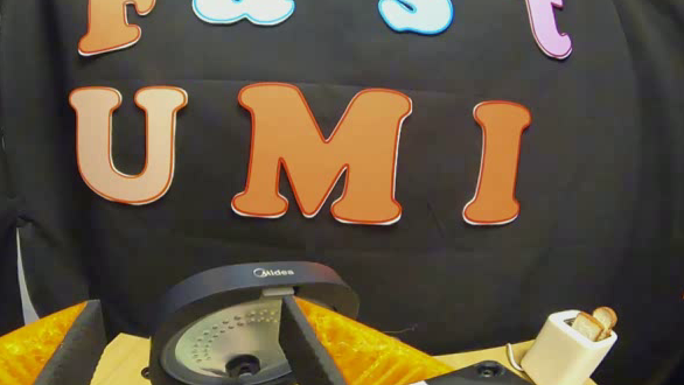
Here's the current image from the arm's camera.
(1) Could you check if the point at (290, 204) is closer to the camera than 470 millimetres?
[A] Yes [B] No
Solution: B
(2) Could you work out the distance between the point at (35, 300) and the point at (11, 0)?
[A] 4655 millimetres [B] 1083 millimetres [C] 2245 millimetres
Solution: B
(3) Is the point at (126, 112) nearer than 2000 millimetres to the camera or not?
[A] Yes [B] No
Solution: A
(4) Which lies at a shorter distance from the camera: the point at (11, 0) or the point at (35, 300)?
[A] the point at (35, 300) [B] the point at (11, 0)
Solution: B
(5) In this picture, how far from the camera is the point at (57, 144)?
[A] 163 millimetres [B] 352 millimetres [C] 760 millimetres
Solution: C
(6) How far is the point at (175, 12) from me, looking through this camera?
[A] 1421 millimetres [B] 178 millimetres [C] 711 millimetres [D] 356 millimetres
Solution: C
